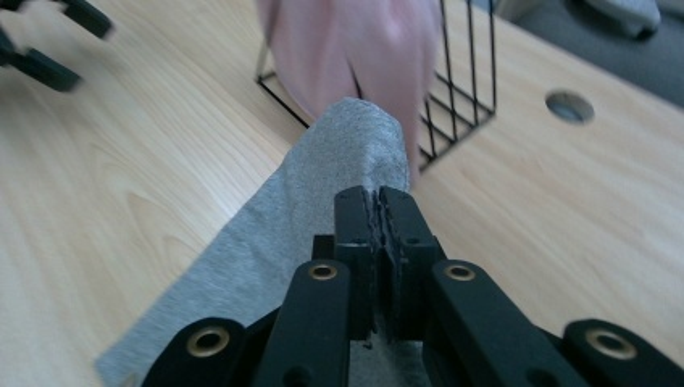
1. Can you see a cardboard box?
Nope
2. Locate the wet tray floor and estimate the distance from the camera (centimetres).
Not in this picture
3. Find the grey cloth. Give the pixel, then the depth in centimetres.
(266,242), 25.1 centimetres
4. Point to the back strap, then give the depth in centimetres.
No back strap in this image
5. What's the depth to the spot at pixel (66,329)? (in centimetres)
23.1 centimetres
